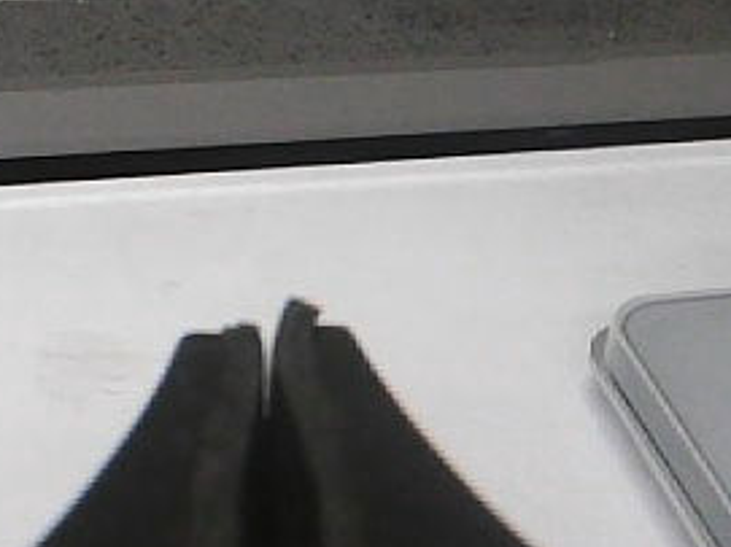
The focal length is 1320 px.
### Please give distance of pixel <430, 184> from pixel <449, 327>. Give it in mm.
105 millimeters

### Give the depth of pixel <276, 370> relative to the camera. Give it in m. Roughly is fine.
0.11 meters

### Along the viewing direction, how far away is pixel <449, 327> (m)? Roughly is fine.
0.54 meters

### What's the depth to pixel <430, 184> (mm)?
624 millimeters

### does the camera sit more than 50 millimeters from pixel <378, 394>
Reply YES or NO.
YES

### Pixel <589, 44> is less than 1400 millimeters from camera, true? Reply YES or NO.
YES

